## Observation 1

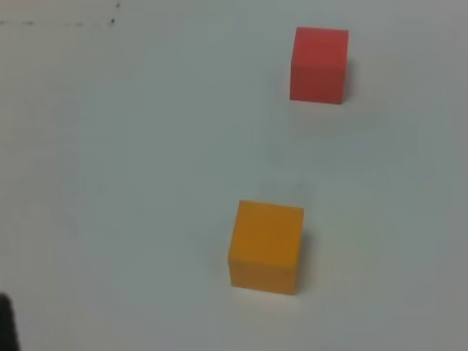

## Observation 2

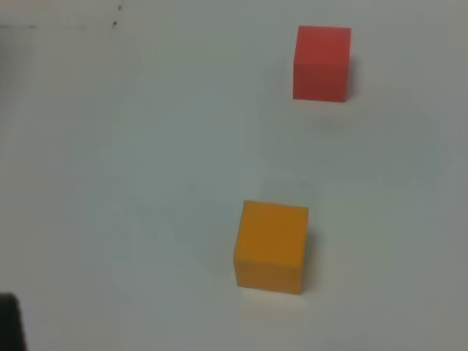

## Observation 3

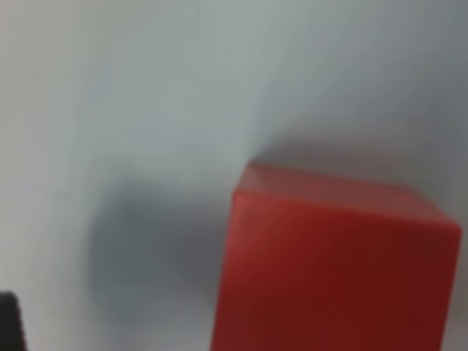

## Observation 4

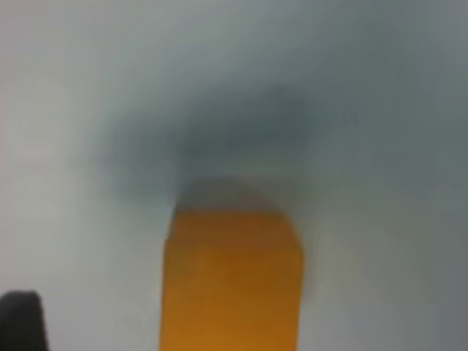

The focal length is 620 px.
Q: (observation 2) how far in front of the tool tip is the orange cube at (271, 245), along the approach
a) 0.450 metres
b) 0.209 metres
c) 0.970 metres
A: b) 0.209 metres
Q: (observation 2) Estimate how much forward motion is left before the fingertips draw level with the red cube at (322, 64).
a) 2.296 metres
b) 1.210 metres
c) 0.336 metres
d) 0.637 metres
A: c) 0.336 metres
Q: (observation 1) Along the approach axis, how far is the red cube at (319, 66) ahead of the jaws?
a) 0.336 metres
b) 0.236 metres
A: a) 0.336 metres
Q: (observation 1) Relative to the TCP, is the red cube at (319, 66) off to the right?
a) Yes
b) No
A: a) Yes
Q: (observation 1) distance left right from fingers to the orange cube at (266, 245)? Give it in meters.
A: Right 0.018 metres
